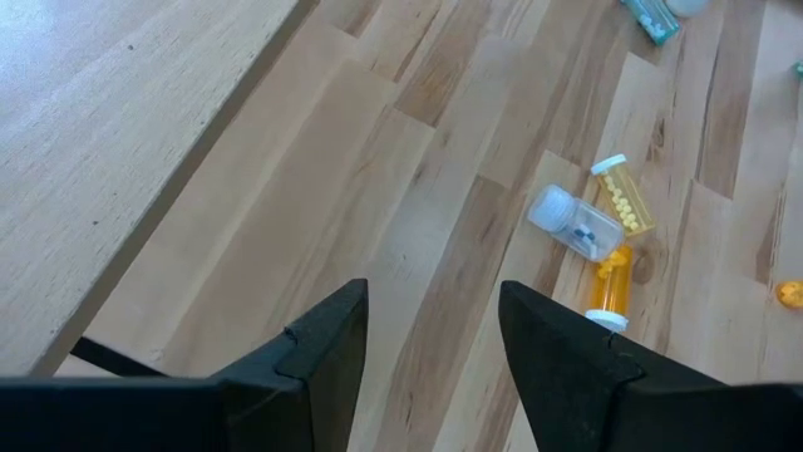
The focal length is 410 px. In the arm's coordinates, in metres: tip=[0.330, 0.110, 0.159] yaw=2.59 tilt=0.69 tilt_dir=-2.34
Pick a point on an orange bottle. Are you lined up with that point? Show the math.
Orange bottle: at (607, 283)
Going straight down, the gripper lands at: (375, 339)
Gap right in the picture ≈ 0.171 m
Gap up in the picture ≈ 0.041 m
Picture right, in the arm's axes = (cos(yaw), sin(yaw)) = (cos(2.59), sin(2.59)) = (-0.852, 0.524)
Picture up, in the arm's axes = (-sin(yaw), cos(yaw)) = (-0.524, -0.852)
Move = gap right × picture right + gap up × picture up = 0.171 × (-0.852, 0.524) + 0.041 × (-0.524, -0.852) = (-0.167, 0.055) m
New position = tip + move = (0.330, 0.110) + (-0.167, 0.055) = (0.163, 0.165) m
Length of the move = √((-0.167)² + 0.055²) = 0.176 m
Lined up (within 0.02 m)? 0.176 ≥ 0.02, so no
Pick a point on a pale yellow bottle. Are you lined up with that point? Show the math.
Pale yellow bottle: at (622, 199)
Going straight down, the gripper lands at: (375, 339)
Gap right in the picture ≈ 0.197 m
Gap up in the picture ≈ 0.111 m
Picture right, in the arm's axes = (cos(yaw), sin(yaw)) = (cos(2.59), sin(2.59)) = (-0.852, 0.524)
Picture up, in the arm's axes = (-sin(yaw), cos(yaw)) = (-0.524, -0.852)
Move = gap right × picture right + gap up × picture up = 0.197 × (-0.852, 0.524) + 0.111 × (-0.524, -0.852) = (-0.226, 0.009) m
New position = tip + move = (0.330, 0.110) + (-0.226, 0.009) = (0.104, 0.119) m
Length of the move = √((-0.226)² + 0.009²) = 0.226 m
Lined up (within 0.02 m)? 0.226 ≥ 0.02, so no
